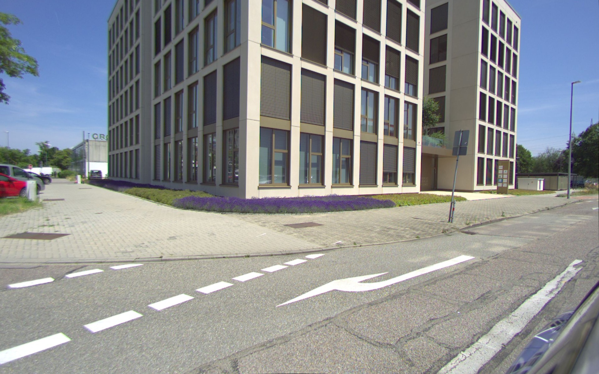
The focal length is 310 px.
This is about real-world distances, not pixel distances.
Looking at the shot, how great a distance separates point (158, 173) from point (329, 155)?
53.5 ft

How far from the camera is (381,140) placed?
22.4 metres

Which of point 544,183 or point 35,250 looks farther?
point 544,183

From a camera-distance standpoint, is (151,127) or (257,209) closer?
(257,209)

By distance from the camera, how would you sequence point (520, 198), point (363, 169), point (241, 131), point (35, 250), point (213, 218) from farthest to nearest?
1. point (520, 198)
2. point (363, 169)
3. point (241, 131)
4. point (213, 218)
5. point (35, 250)

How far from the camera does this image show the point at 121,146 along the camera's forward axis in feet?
130

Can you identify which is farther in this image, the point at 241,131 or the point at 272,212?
the point at 241,131

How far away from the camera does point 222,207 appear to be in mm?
12042

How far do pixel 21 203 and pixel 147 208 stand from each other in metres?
5.76

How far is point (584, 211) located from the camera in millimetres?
16543

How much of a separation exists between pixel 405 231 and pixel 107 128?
1902 inches

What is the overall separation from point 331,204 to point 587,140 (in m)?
89.6

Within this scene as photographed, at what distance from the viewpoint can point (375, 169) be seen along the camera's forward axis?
22311 millimetres

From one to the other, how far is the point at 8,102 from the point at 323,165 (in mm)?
14986

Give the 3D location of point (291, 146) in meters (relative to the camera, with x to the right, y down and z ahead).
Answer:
(-0.22, -1.97, 17.16)

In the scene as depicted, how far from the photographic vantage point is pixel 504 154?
129 feet

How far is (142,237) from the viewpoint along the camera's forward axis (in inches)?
304

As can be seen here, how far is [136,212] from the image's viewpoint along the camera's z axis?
11.7 m

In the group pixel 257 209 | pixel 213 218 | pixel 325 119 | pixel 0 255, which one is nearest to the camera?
pixel 0 255

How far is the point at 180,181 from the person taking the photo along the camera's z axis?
23159mm

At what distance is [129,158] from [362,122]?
1081 inches

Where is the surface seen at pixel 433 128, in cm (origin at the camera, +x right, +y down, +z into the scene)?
(1681, -644, 3782)

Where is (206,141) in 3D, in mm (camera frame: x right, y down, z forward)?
(-5686, -2589, 19726)
